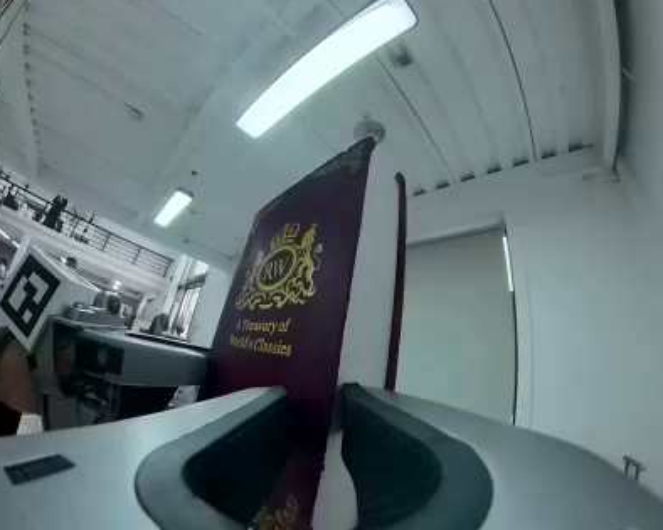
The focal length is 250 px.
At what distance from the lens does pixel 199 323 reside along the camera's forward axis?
120.15 inches

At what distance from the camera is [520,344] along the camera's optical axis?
4.329 feet

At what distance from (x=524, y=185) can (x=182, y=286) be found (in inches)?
167.34

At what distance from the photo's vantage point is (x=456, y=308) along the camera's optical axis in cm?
172.0

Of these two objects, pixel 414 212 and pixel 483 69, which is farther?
pixel 414 212

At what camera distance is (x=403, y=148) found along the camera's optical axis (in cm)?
183.2

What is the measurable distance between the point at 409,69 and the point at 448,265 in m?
1.37

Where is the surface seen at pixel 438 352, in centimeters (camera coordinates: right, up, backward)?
(76.5, -62.1, -170.2)

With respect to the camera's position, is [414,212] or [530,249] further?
[414,212]

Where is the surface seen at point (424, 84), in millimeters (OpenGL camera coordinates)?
(607, 1137, -1375)

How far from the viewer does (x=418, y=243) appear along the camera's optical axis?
6.836ft

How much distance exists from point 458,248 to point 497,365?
88.0 cm

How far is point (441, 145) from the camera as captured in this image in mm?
1757

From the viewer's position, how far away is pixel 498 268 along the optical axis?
1.59 m

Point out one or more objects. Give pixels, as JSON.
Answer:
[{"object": "book", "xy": [298, 307]}]

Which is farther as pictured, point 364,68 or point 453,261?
point 453,261

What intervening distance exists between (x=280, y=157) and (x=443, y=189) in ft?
4.58

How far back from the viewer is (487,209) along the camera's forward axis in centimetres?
171.6
